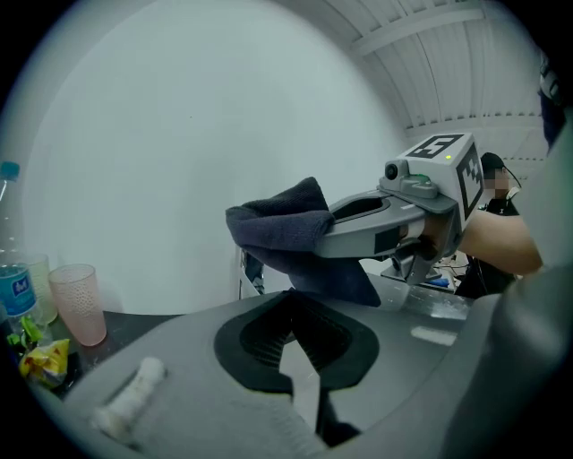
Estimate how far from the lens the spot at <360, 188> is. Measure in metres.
0.561 m

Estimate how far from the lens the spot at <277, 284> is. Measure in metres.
0.322 m

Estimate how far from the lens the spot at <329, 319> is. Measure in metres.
0.064 m

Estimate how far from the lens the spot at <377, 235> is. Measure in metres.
0.090 m

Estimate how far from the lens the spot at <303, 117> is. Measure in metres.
0.351 m

